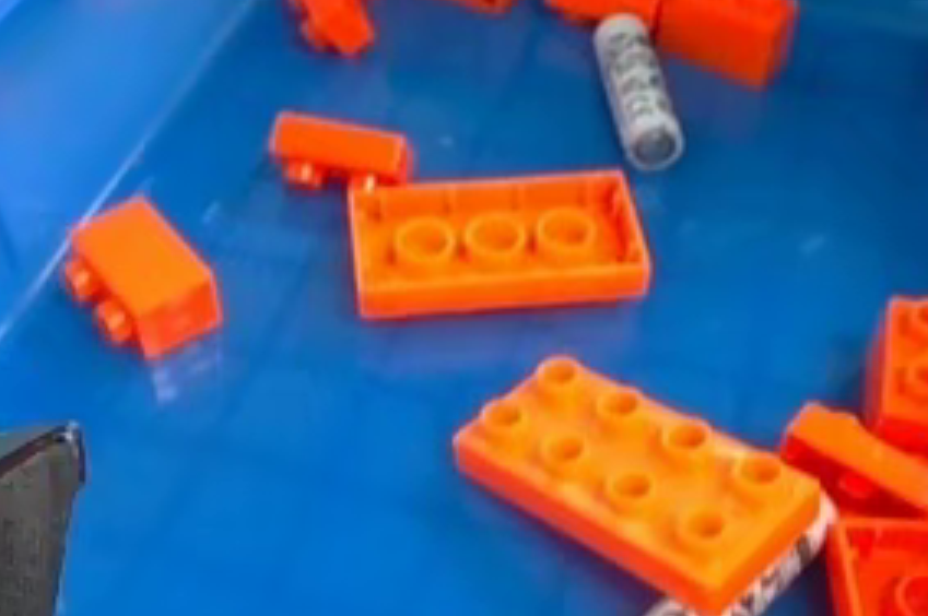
1. How long would the orange bricks be if I held it up to a ruler (cm)?
It measures roughly 5.7 centimetres.
